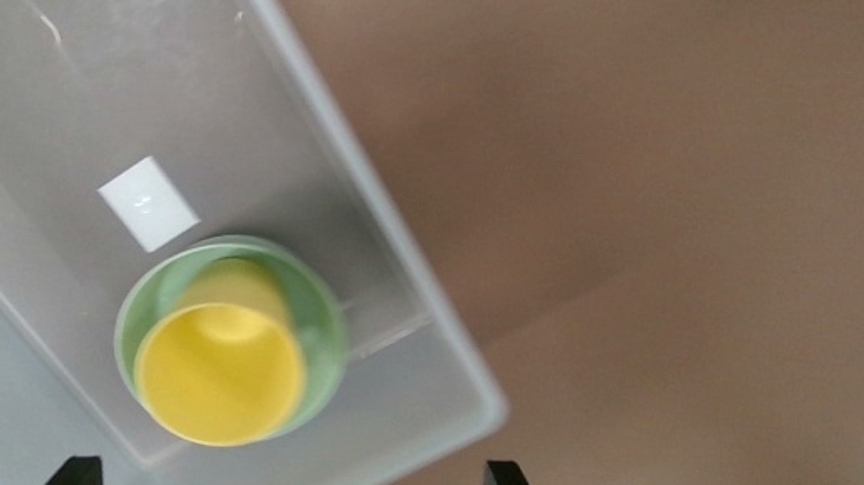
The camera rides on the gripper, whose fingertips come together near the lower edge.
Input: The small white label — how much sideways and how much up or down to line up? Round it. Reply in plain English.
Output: Approximately 9 centimeters left and 6 centimeters up.
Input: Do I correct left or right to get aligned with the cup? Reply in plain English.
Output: Easy: left.
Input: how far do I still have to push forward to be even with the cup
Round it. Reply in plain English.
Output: 17 centimeters along the approach axis.
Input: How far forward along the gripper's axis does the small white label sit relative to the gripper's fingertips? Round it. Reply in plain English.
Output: I'd say 20 centimeters.
